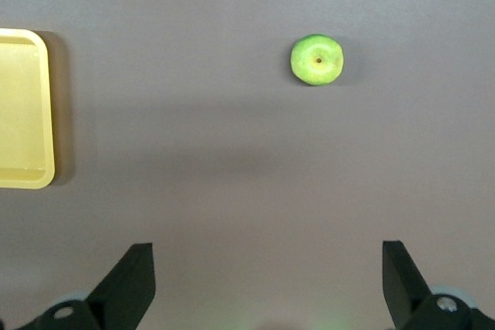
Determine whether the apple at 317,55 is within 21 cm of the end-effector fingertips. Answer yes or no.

no

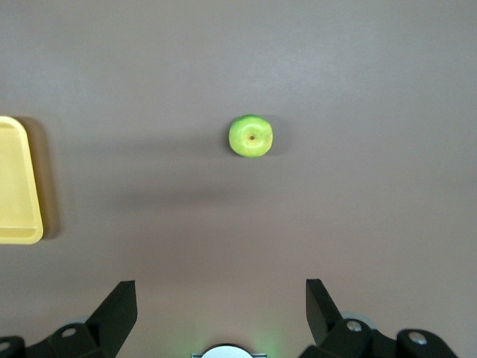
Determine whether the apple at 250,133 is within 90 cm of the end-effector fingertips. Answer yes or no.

yes

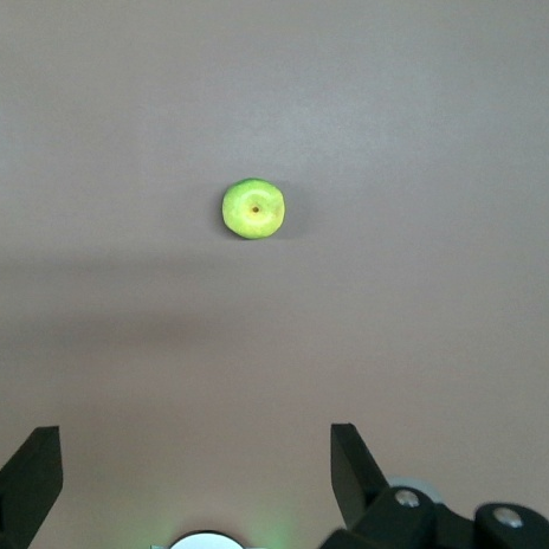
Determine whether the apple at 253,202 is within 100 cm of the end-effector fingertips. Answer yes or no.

yes

